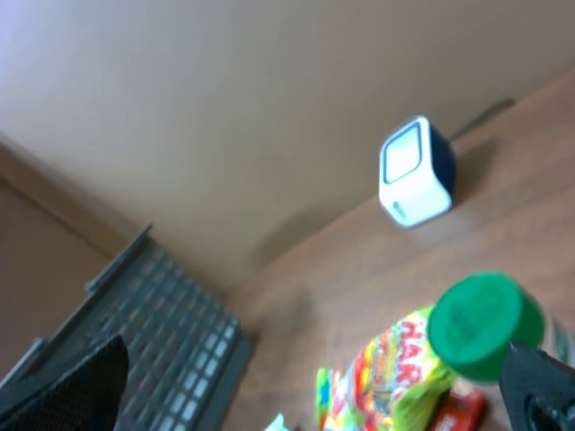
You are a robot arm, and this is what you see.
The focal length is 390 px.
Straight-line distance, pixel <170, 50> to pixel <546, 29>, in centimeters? My estimate is 57.7 centimeters.
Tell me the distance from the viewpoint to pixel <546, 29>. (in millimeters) Somewhere near 465 millimeters.
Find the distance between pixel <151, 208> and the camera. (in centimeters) Estimated at 102.8 centimeters.
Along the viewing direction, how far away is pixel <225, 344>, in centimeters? Close to 68.3 centimeters.
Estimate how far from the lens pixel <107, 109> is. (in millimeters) Roughly 843 millimeters from the viewpoint.
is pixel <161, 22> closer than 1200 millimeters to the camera Yes.
